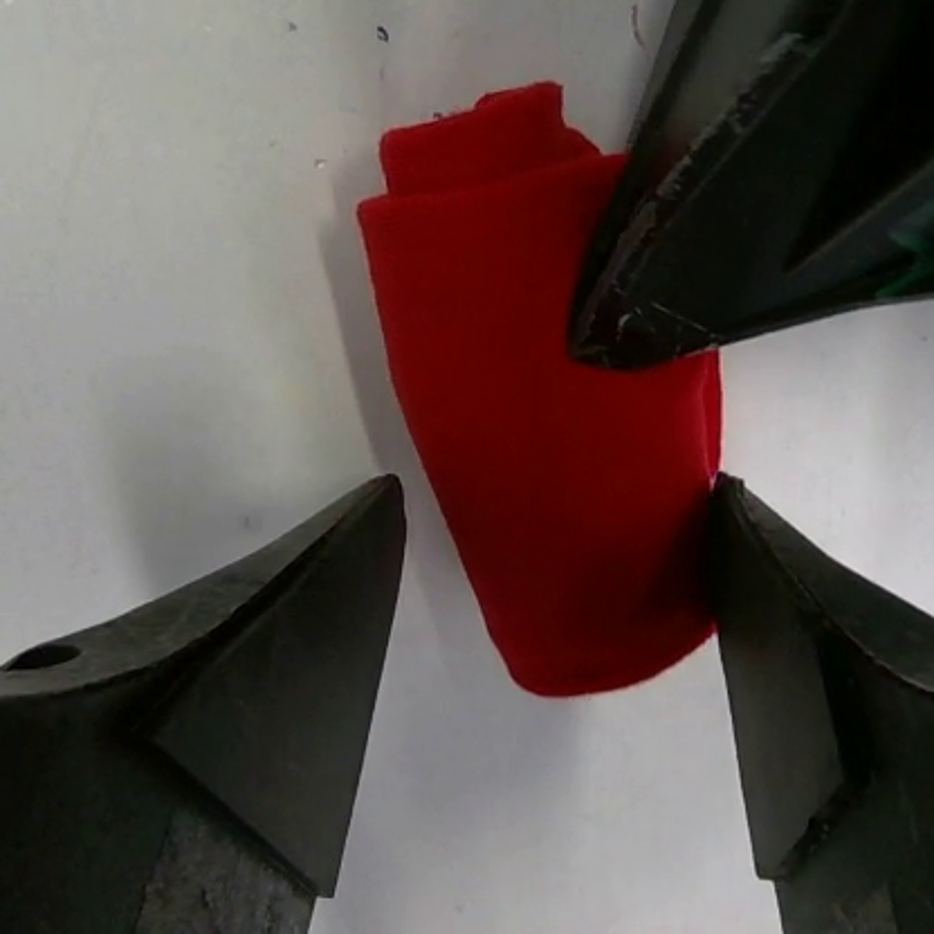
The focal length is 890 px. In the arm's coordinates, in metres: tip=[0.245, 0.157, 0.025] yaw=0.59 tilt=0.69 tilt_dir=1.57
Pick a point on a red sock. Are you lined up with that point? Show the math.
Red sock: at (569, 468)
Where the gripper would land, going straight down: (552, 500)
Error right in the picture ≈ -0.001 m
Error up in the picture ≈ 0.011 m
Picture right, in the arm's axes = (cos(yaw), sin(yaw)) = (cos(0.59), sin(0.59)) = (0.831, 0.556)
Picture up, in the arm's axes = (-sin(yaw), cos(yaw)) = (-0.556, 0.831)
Move = error right × picture right + error up × picture up = -0.001 × (0.831, 0.556) + 0.011 × (-0.556, 0.831) = (-0.007, 0.009) m
New position = tip + move = (0.245, 0.157) + (-0.007, 0.009) = (0.238, 0.166) m
Distance to move = √((-0.007)² + 0.009²) = 0.011 m
Lined up (within 0.02 m)? 0.011 < 0.02, so yes
